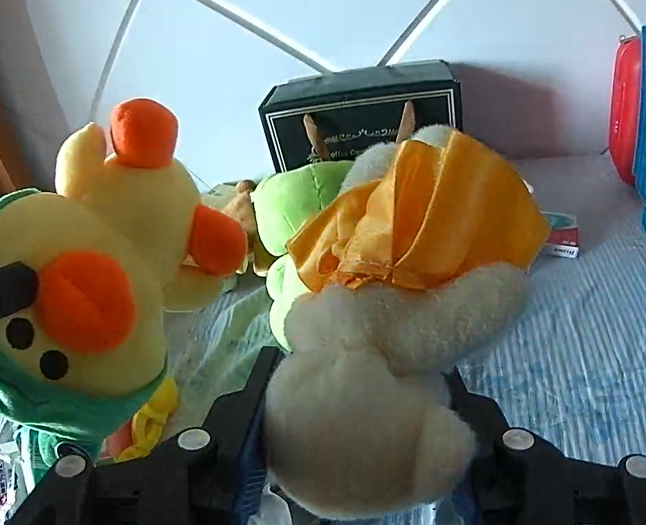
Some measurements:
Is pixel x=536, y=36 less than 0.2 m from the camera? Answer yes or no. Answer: no
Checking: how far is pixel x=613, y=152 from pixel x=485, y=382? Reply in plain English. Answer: Between pixel x=613, y=152 and pixel x=485, y=382, the distance is 0.446 m.
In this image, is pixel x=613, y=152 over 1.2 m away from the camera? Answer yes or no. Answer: no
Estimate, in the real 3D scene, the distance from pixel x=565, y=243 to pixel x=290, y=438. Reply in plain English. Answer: The straight-line distance between pixel x=565, y=243 and pixel x=290, y=438 is 0.491 m.
